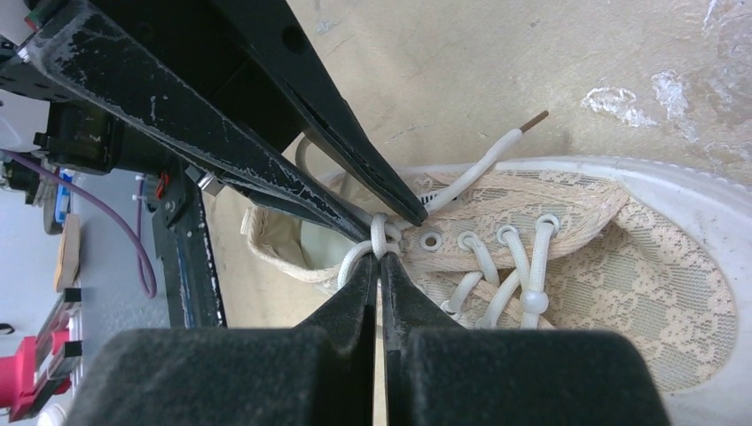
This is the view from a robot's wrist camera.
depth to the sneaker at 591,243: 14.5 centimetres
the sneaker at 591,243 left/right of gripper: right
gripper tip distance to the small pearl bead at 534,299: 5.8 centimetres
